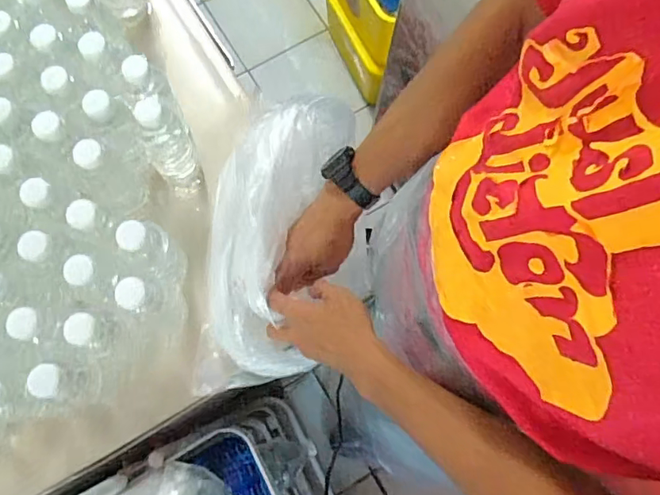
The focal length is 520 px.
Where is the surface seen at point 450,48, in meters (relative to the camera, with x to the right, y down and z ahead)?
(0.107, -0.177, 0.467)

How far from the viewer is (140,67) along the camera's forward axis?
0.575m

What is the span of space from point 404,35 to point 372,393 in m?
0.768

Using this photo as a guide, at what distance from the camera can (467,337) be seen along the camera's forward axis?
37.7cm

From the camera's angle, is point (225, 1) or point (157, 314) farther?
point (225, 1)

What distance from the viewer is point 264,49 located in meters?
1.846

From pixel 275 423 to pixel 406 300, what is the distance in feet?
2.771

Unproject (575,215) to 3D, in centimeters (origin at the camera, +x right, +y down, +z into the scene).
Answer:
(11.9, -1.6, 25.8)

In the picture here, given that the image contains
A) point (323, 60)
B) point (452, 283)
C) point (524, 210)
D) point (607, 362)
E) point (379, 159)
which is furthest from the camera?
point (323, 60)

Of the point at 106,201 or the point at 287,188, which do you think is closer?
the point at 287,188

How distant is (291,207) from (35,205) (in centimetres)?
28.1

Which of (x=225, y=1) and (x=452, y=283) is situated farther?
(x=225, y=1)

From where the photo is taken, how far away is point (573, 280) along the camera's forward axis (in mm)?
280

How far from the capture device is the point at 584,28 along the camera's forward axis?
0.272m

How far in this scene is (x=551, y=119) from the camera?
320mm

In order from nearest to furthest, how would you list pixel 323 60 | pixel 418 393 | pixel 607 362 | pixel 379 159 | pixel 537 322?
pixel 607 362, pixel 537 322, pixel 418 393, pixel 379 159, pixel 323 60

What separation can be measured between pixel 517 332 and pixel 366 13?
120.1 centimetres

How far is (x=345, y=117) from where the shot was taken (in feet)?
2.062

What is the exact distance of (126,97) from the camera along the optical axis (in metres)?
0.623

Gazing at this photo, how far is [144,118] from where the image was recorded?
564mm

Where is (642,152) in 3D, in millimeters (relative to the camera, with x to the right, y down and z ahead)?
(137, -42, 237)

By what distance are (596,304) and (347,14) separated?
1351 mm

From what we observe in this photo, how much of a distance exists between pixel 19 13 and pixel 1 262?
32.8 centimetres
